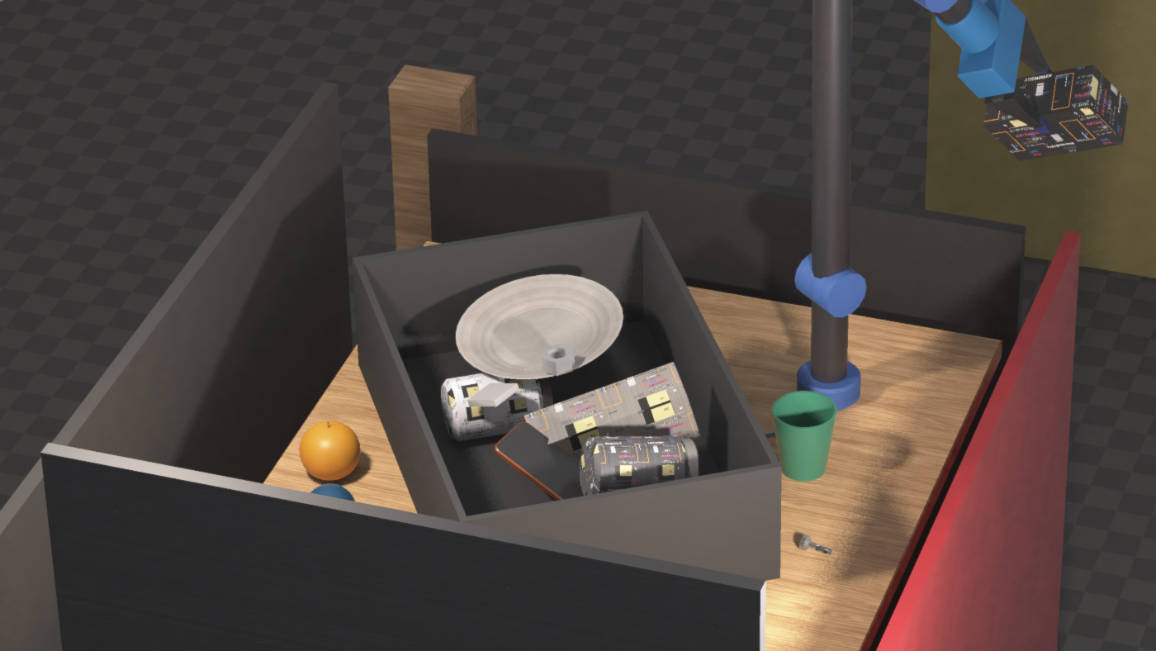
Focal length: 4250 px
the cup at (x=803, y=433) z-depth: 17.5 ft
the tile at (x=493, y=394) camera distance: 17.7 ft
viewer distance to the box at (x=1068, y=113): 18.0 ft
est. distance the cup at (x=803, y=433) to the tile at (x=493, y=394): 1.3 ft
